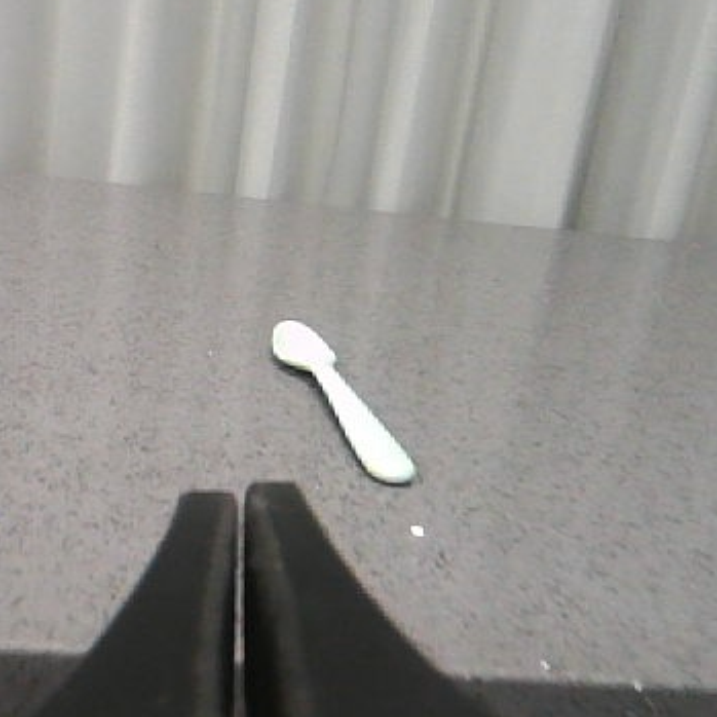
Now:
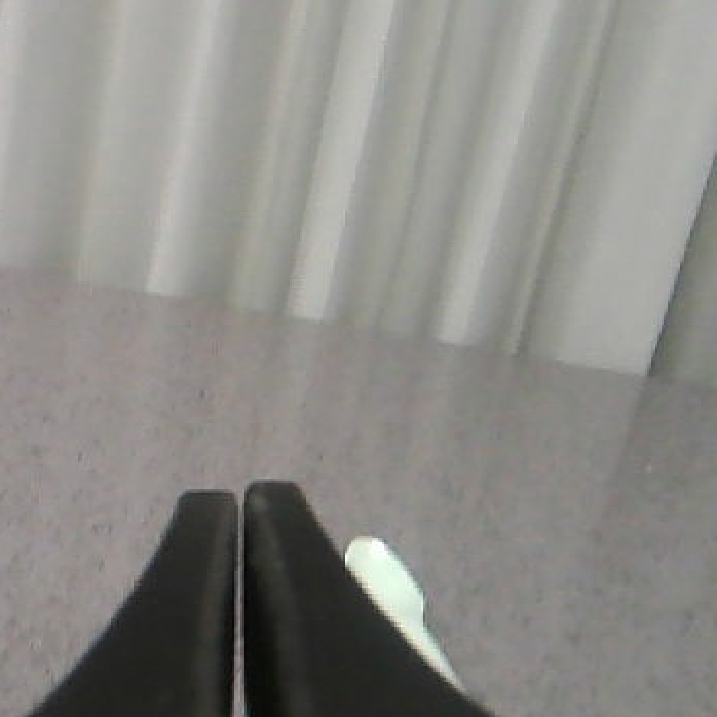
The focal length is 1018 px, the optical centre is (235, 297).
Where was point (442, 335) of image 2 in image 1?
[378, 206]
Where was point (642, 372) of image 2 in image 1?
[556, 227]
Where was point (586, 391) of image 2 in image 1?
[503, 243]
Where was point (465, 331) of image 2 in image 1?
[397, 202]
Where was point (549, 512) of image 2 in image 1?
[455, 317]
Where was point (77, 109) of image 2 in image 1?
[33, 22]
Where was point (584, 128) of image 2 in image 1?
[492, 11]
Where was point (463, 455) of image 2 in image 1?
[386, 284]
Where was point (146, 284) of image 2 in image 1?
[108, 175]
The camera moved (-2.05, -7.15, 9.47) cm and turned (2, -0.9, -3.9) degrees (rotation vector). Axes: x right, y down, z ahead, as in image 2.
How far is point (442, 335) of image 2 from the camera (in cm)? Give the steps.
Match in image 1: (378, 206)
Lens distortion: small
Corrected for the turn = (378, 206) rotated by (-2, 0.9, 3.9) degrees = (399, 252)
Shift in y = 252 - 335 = -83 px
Pixels from centre = 252 - 297 = -45 px
Depth = (focal length · move down - pixels from centre · move ahead) / shift = (1018 · (-7.15) - (-45) · 9.47) / (-83) = (-7278.7 - (-426.15)) / (-83) = -6852.55 / (-83) = 82.6 cm
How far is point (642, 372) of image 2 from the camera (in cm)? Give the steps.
Match in image 1: (556, 227)
Lens distortion: small
Corrected for the turn = (556, 227) rotated by (-2, 0.9, 3.9) degrees = (576, 285)
Shift in y = 285 - 372 = -87 px
Pixels from centre = 285 - 297 = -12 px
Depth = (focal length · move down - pixels from centre · move ahead) / shift = (1018 · (-7.15) - (-12) · 9.47) / (-87) = (-7278.7 - (-113.64)) / (-87) = -7165.06 / (-87) = 82.4 cm
